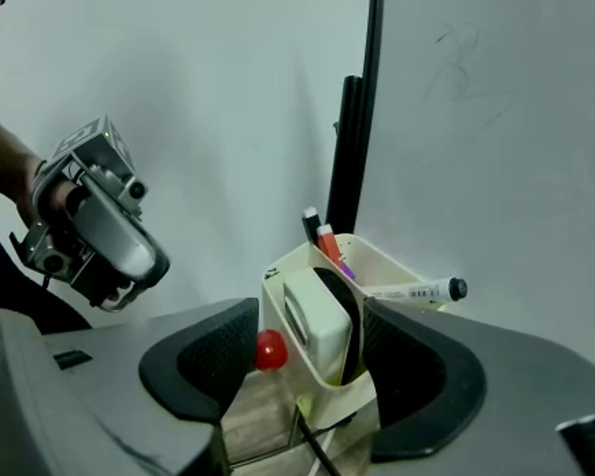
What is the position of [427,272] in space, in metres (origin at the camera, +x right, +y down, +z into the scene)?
(0.097, 0.029, 0.142)

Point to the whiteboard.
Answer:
(533, 120)

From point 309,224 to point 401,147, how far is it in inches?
4.08

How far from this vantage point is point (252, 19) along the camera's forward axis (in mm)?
384

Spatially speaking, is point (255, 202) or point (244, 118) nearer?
point (244, 118)

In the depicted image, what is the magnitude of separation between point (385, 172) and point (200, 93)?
53.3 cm

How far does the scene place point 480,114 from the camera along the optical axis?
0.085 metres

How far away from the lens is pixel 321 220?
32.29 inches

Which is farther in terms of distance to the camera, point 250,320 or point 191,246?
point 191,246

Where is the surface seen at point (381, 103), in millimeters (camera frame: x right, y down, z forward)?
(76, -119, 152)

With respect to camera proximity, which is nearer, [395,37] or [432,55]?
[432,55]

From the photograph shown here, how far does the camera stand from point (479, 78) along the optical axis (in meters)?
0.077

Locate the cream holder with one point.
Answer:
[343, 398]

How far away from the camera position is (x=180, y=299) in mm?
668

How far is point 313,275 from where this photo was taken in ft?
0.447

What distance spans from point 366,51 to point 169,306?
0.835 m

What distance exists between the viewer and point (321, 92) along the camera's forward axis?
582mm

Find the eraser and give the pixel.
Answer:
(317, 327)

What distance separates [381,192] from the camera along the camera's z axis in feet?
0.567

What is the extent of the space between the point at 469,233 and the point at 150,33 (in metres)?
0.714
